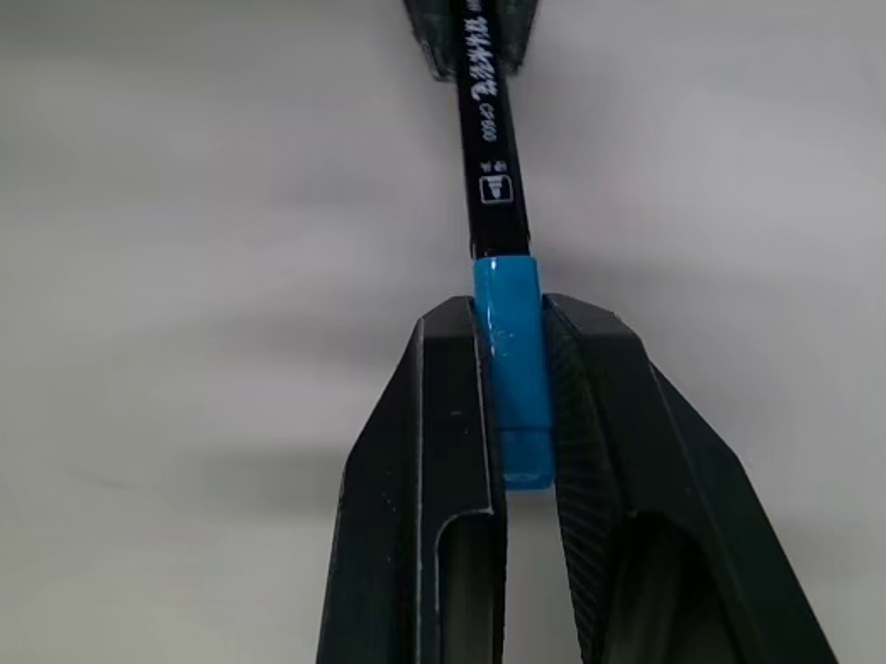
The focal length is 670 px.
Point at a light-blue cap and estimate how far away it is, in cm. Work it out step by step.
Position in the image: (510, 368)
Edge pixels: (504, 256), (527, 490)
Span in pixels = √((527 - 504)² + (490 - 256)²) = 235 px
Physical span ≈ 3.3 cm
Depth = focal length × physical span / span in pixels = 670 × 3.3 / 235 = 9.4 cm
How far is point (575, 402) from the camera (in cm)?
7.4
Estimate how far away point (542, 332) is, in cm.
9.2
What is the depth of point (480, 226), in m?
0.104
